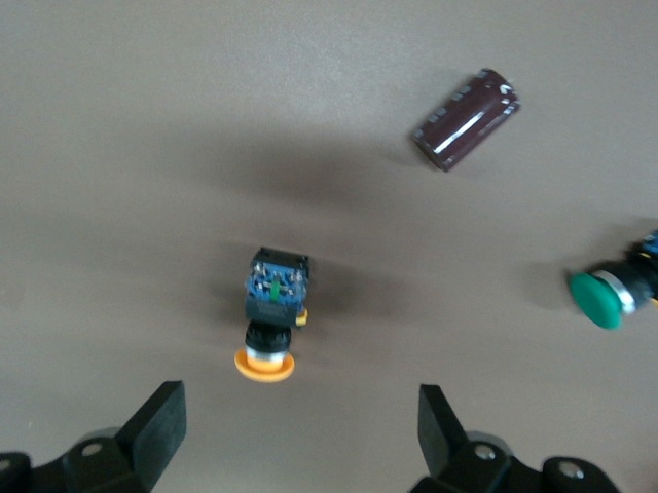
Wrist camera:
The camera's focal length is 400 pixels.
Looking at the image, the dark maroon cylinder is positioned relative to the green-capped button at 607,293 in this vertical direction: up.
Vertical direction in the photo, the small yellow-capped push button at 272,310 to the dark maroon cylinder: up.
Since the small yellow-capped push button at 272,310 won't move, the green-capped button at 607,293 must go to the left in the image to meet it.
